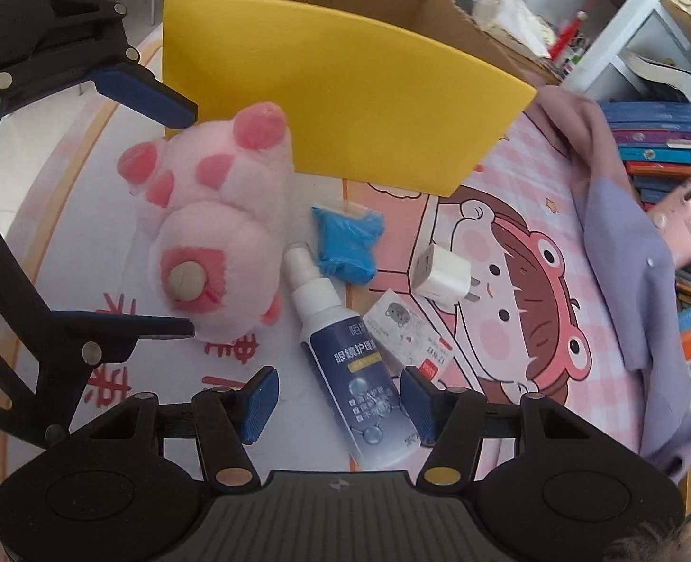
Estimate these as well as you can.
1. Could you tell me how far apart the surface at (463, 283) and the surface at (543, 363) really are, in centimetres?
Around 10.4 centimetres.
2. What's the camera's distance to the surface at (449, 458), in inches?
2.5 inches, roughly.
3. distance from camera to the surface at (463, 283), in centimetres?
It's about 20.2 centimetres away.
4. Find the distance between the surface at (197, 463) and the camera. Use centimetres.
Close to 13.9 centimetres.
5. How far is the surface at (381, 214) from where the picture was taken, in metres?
The surface at (381, 214) sits about 0.228 metres away.
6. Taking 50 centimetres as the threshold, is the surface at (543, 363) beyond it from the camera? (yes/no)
no
